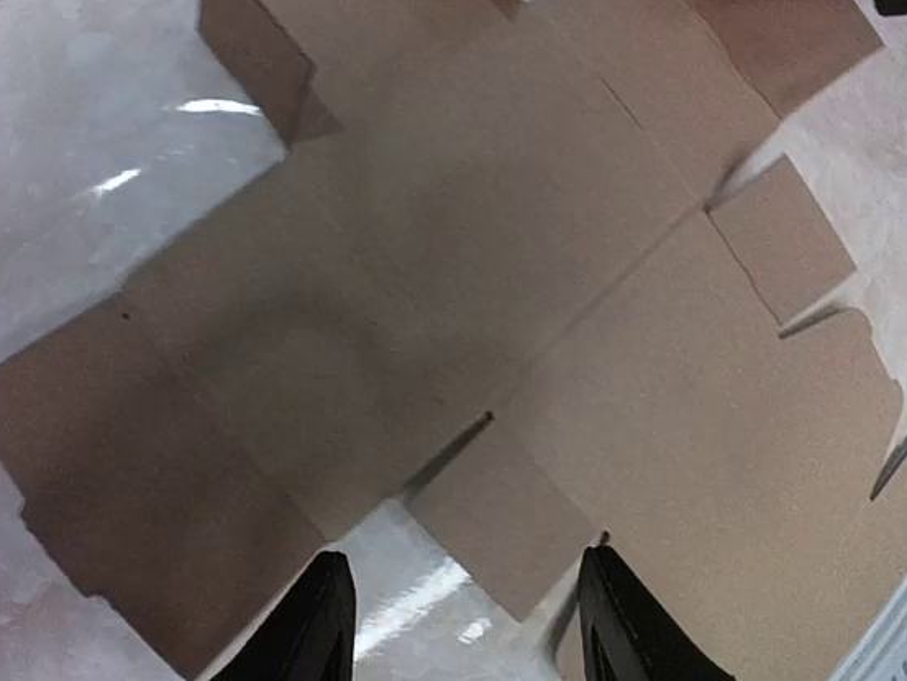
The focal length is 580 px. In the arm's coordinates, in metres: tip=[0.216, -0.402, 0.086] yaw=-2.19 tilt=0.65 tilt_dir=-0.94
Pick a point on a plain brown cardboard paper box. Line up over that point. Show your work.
Plain brown cardboard paper box: at (505, 156)
Going straight down, the gripper lands at: (404, 495)
Error right in the image ~ 0.035 m
Error up in the image ~ 0.109 m
Image right, in the arm's axes = (cos(yaw), sin(yaw)) = (cos(-2.19), sin(-2.19)) = (-0.580, -0.814)
Image up, in the arm's axes = (-sin(yaw), cos(yaw)) = (0.814, -0.580)
Move = error right * image right + error up * image up = 0.035 * (-0.580, -0.814) + 0.109 * (0.814, -0.580) = (0.068, -0.092) m
New position = tip + move = (0.216, -0.402) + (0.068, -0.092) = (0.284, -0.494) m
Length of the move = sqrt(0.068**2 + (-0.092)**2) = 0.114 m
Lined up before moving (within 0.02 m)? 0.114 >= 0.02, so no
